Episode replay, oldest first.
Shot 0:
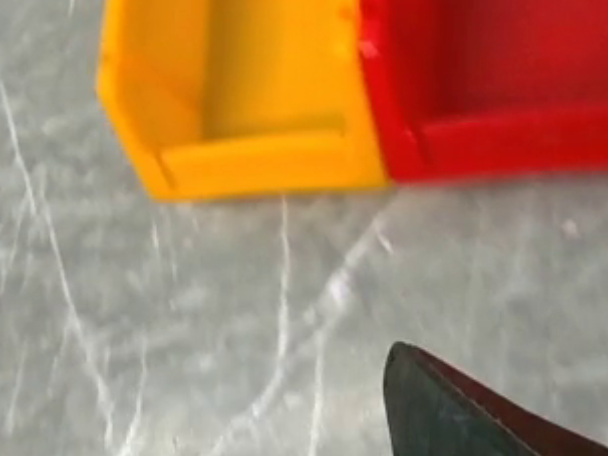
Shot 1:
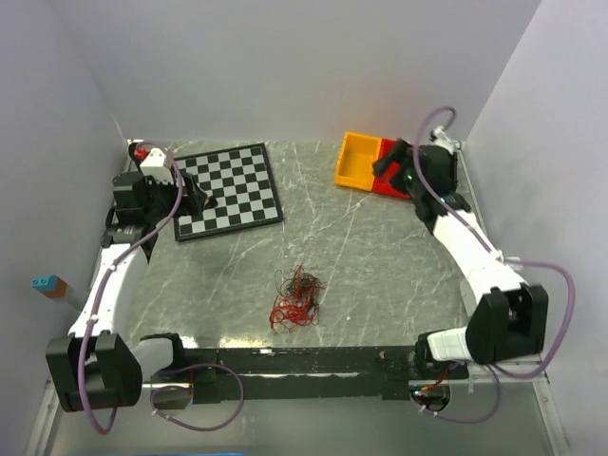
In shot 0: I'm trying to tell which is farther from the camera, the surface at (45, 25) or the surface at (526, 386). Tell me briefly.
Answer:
The more distant is the surface at (45, 25).
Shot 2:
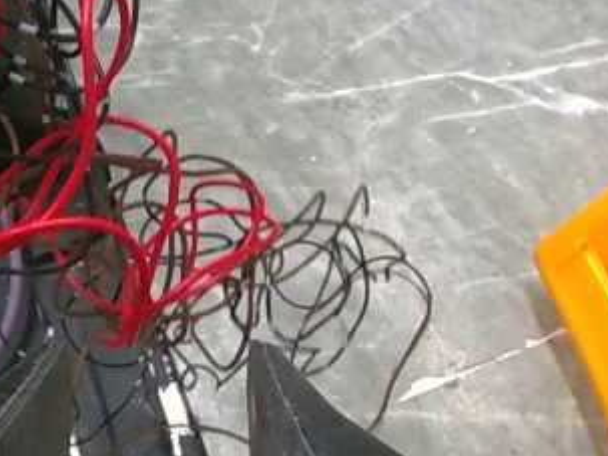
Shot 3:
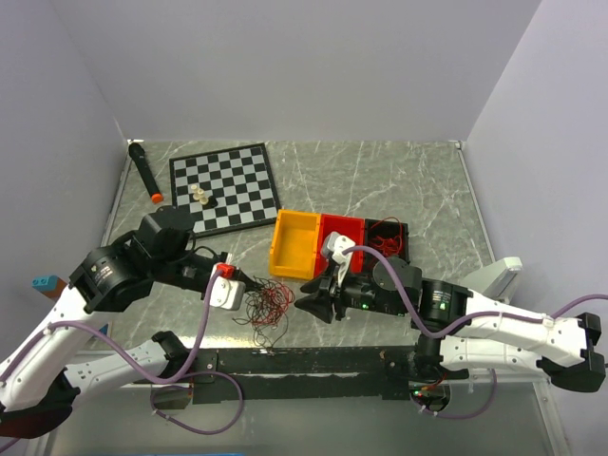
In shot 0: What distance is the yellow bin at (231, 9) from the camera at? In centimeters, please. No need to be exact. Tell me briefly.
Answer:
Roughly 42 cm.
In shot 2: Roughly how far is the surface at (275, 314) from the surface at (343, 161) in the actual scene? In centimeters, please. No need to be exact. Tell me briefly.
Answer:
It's about 10 cm.
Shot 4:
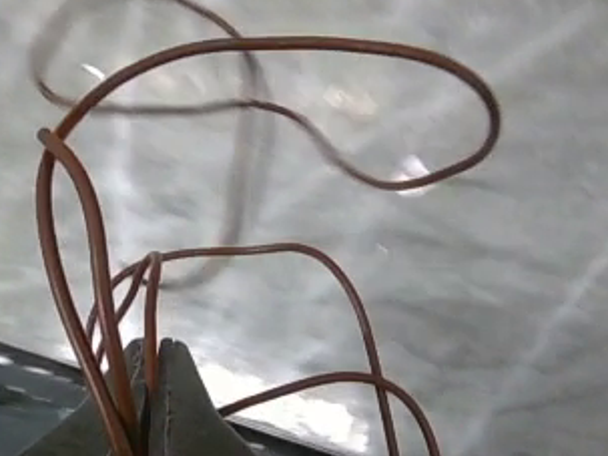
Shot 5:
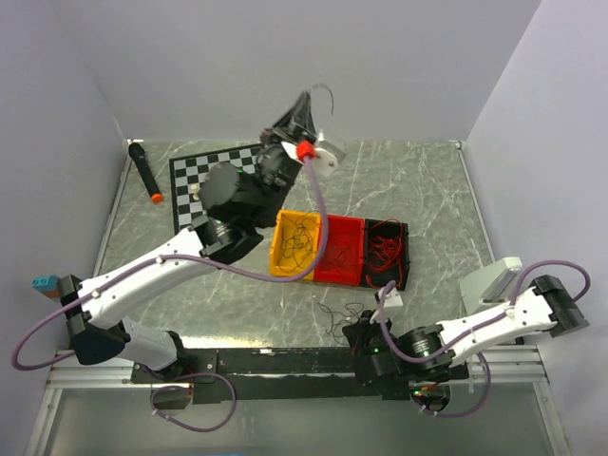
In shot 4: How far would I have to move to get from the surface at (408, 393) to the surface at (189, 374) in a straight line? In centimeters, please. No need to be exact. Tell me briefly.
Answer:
They're about 9 cm apart.
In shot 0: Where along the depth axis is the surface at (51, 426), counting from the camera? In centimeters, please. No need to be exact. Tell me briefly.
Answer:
Looks like 42 cm.
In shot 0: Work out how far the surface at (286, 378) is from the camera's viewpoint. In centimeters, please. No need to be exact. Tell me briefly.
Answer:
Roughly 37 cm from the viewpoint.
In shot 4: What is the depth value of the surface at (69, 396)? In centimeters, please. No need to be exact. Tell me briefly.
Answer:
Its depth is about 23 cm.
